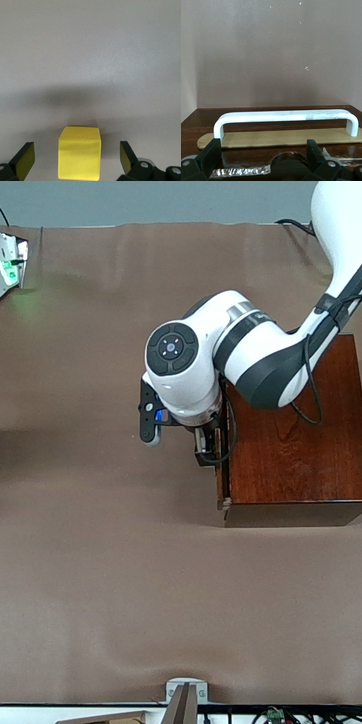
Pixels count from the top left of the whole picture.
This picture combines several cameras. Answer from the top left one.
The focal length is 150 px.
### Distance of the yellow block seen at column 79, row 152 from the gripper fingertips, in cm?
0.9 centimeters.

